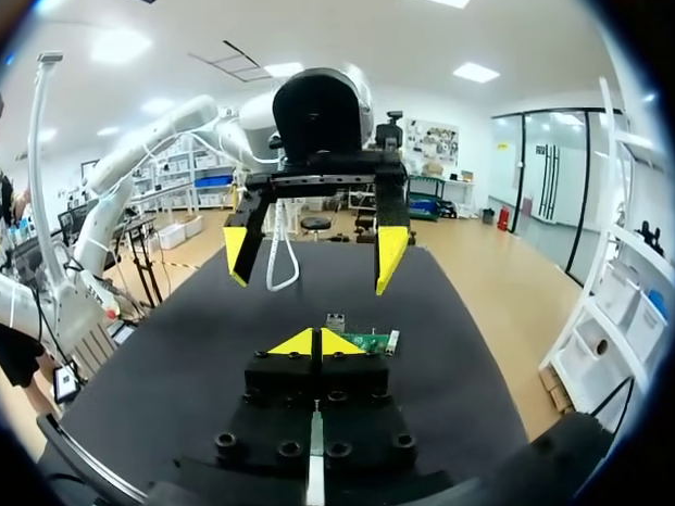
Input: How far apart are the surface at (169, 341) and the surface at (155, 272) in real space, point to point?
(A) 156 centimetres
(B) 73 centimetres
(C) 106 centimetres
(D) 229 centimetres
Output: D
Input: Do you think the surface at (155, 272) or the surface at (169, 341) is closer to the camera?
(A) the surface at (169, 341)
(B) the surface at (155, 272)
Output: A
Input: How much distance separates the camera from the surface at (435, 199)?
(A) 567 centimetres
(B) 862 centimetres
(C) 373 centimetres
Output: C
